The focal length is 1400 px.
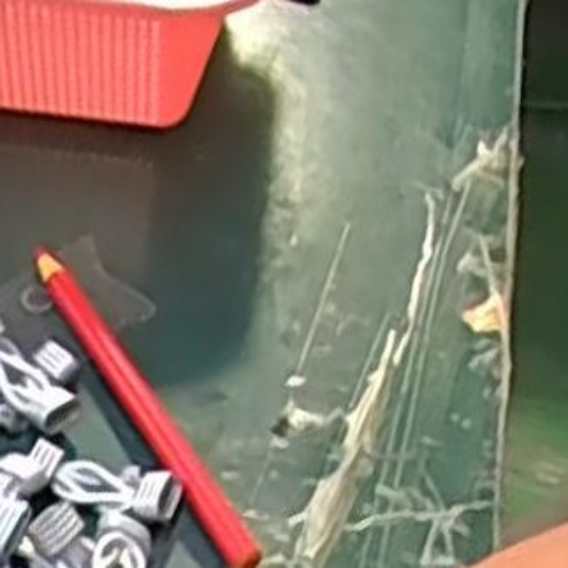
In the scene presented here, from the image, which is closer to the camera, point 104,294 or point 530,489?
point 104,294

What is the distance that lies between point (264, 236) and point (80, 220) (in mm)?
64

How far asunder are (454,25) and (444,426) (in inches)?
8.95

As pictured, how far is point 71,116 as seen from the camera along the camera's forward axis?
51.8 cm

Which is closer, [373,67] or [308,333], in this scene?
[308,333]

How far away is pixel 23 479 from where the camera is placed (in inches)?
14.73

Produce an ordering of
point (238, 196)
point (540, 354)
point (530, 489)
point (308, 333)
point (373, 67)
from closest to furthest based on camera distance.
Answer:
point (308, 333), point (238, 196), point (373, 67), point (530, 489), point (540, 354)

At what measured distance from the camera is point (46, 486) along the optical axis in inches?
14.85

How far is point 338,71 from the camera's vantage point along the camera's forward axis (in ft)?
1.87

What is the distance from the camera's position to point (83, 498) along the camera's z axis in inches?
15.32

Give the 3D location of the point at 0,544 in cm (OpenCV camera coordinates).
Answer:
(-7.2, 6.6, 35.3)

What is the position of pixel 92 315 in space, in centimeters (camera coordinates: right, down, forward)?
(-6.0, 1.0, 43.5)

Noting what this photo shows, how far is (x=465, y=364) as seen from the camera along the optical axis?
0.45 m

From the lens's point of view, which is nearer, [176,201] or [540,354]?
[176,201]

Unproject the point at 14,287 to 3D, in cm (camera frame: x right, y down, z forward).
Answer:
(-8.7, 0.1, 45.0)

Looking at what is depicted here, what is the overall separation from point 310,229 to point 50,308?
10.1 centimetres

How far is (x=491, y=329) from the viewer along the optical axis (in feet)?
1.52

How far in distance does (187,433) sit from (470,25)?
0.27m

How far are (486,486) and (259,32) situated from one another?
0.24 metres

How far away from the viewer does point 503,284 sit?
481 mm

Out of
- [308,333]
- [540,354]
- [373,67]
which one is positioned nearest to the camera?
[308,333]

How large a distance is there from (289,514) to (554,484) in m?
1.04

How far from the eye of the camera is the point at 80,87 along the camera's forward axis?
0.50 metres
